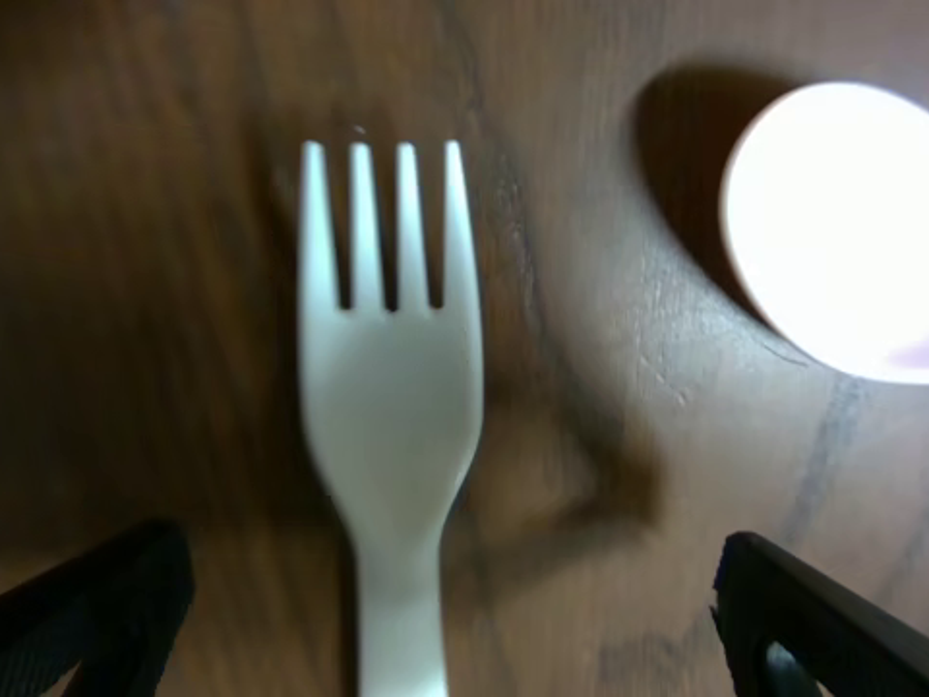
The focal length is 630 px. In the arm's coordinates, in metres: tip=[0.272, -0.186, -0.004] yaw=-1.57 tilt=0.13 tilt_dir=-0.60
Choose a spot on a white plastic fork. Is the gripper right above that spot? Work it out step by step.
White plastic fork: at (391, 374)
Going straight down, the gripper lands at: (445, 551)
Offset right in the image ≈ -0.008 m
Offset up in the image ≈ 0.030 m
Image right, in the arm's axes = (cos(yaw), sin(yaw)) = (cos(-1.57), sin(-1.57)) = (0.001, -1.000)
Image up, in the arm's axes = (-sin(yaw), cos(yaw)) = (1.000, 0.001)
Move = offset right × image right + offset up × image up = -0.008 × (0.001, -1.000) + 0.030 × (1.000, 0.001) = (0.030, 0.008) m
New position = tip + move = (0.272, -0.186) + (0.030, 0.008) = (0.302, -0.178) m
Length of the move = √(0.030² + 0.008²) = 0.031 m
Lined up (within 0.02 m)? 0.031 ≥ 0.02, so no
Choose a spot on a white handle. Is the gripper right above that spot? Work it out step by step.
White handle: at (397, 583)
Going straight down, the gripper lands at: (445, 551)
Offset right in the image ≈ -0.008 m
Offset up in the image ≈ -0.007 m
Image right, in the arm's axes = (cos(yaw), sin(yaw)) = (cos(-1.57), sin(-1.57)) = (0.001, -1.000)
Image up, in the arm's axes = (-sin(yaw), cos(yaw)) = (1.000, 0.001)
Move = offset right × image right + offset up × image up = -0.008 × (0.001, -1.000) + (-0.007) × (1.000, 0.001) = (-0.007, 0.008) m
New position = tip + move = (0.272, -0.186) + (-0.007, 0.008) = (0.265, -0.178) m
Length of the move = √((-0.007)² + 0.008²) = 0.011 m
Lined up (within 0.02 m)? 0.011 < 0.02, so yes
